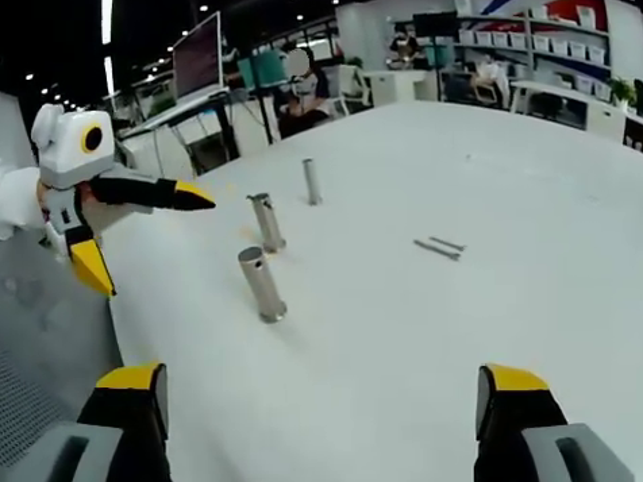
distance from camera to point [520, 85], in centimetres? About 203.2 centimetres.
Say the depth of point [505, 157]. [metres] About 0.450 metres.
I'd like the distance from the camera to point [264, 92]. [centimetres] About 175.2 centimetres.
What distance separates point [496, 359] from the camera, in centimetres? About 16.3 centimetres.
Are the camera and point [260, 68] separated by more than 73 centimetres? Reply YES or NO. YES.
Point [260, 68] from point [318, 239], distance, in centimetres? About 182.3 centimetres.
